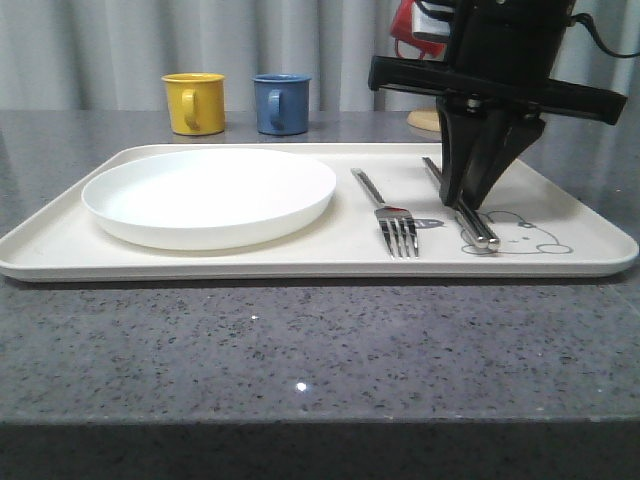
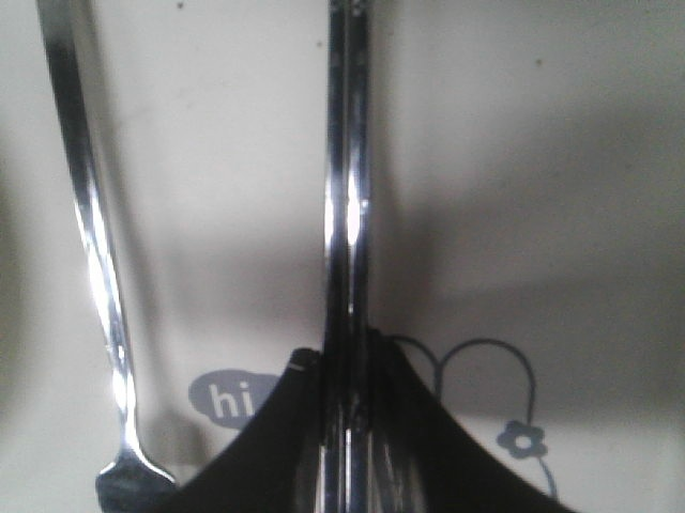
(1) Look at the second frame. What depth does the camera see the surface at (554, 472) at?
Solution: approx. 5.3 in
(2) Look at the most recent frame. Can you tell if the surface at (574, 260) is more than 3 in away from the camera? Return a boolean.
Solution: true
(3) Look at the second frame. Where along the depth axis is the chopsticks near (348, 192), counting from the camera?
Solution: approx. 4.7 in
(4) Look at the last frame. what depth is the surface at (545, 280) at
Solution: approx. 4.8 in
